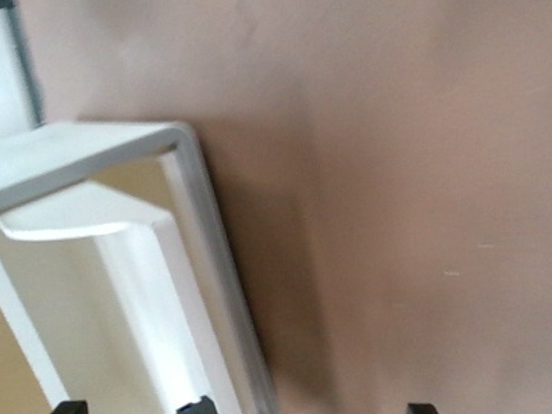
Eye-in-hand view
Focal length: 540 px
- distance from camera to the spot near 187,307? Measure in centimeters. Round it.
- The range from the camera to the spot near 187,307 is 25 centimetres.
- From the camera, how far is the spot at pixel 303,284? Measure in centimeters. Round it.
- The spot at pixel 303,284 appears at a camera distance of 35 centimetres.
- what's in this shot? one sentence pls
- A blurry close view of a white, open box-like object with a grey rim on the left, next to a plain pinkish-brown surface with a soft shadow.
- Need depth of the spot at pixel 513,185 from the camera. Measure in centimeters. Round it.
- Seen from the camera, the spot at pixel 513,185 lies at a depth of 20 centimetres.
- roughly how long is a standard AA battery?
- About 5 cm
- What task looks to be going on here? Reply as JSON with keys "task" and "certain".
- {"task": "unclear, possibly approaching or reaching into a white box-like object", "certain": false}
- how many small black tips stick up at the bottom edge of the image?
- Three
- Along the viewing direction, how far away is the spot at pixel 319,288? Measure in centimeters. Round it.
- Measured from the camera, the spot at pixel 319,288 is 34 centimetres away.
